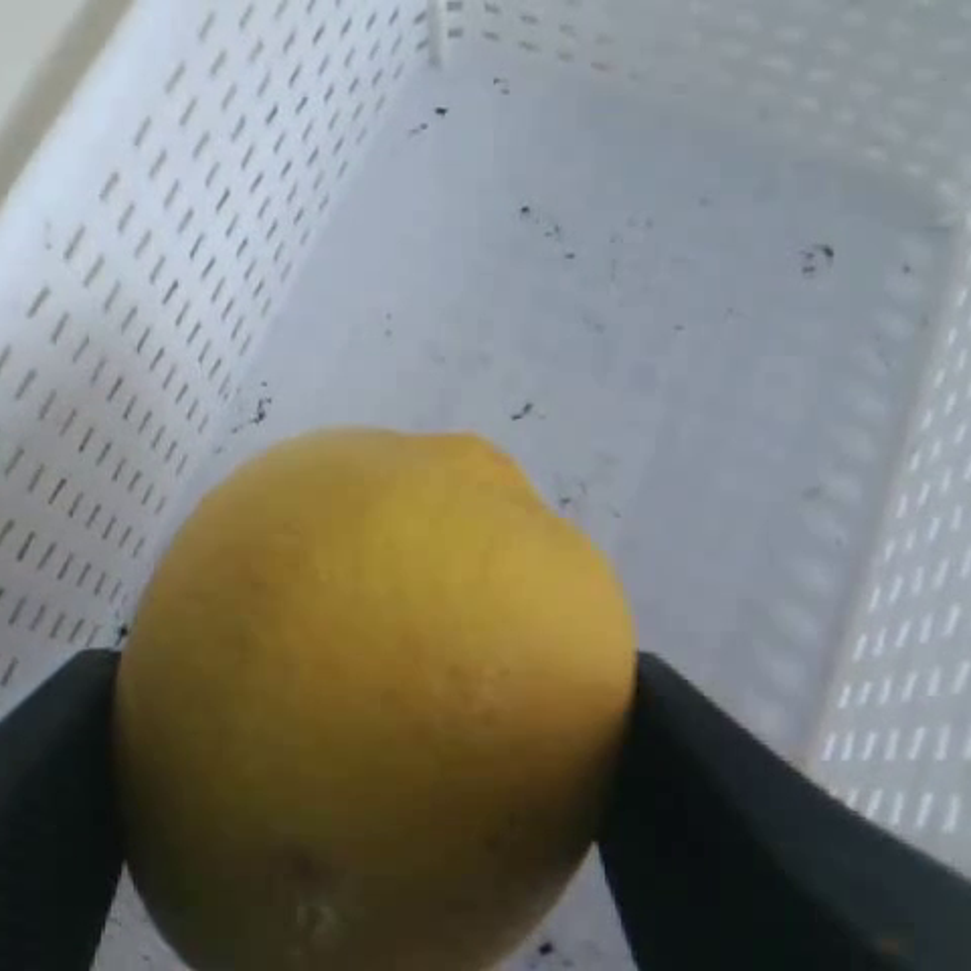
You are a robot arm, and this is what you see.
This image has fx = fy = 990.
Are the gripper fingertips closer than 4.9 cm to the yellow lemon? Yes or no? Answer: Yes
